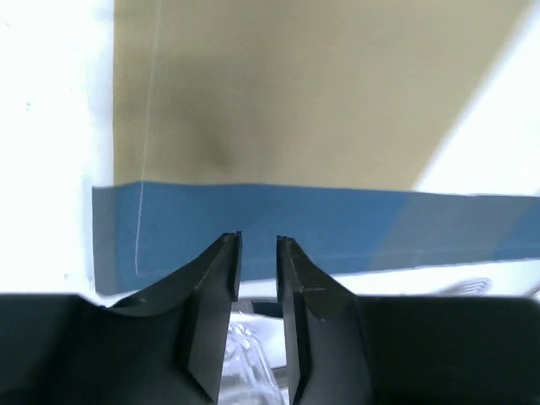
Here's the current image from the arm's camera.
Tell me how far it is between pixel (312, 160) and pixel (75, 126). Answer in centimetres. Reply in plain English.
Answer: The 3D distance between pixel (312, 160) and pixel (75, 126) comes to 10.7 centimeters.
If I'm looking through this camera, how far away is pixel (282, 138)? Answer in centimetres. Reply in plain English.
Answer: In this image, the depth of pixel (282, 138) is roughly 15.6 centimeters.
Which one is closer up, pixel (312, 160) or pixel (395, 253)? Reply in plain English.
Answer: The nearer to the camera, of pixel (312, 160) and pixel (395, 253), is pixel (312, 160).
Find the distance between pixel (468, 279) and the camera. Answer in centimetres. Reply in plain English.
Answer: Seen from the camera, pixel (468, 279) lies at a depth of 33.7 centimeters.
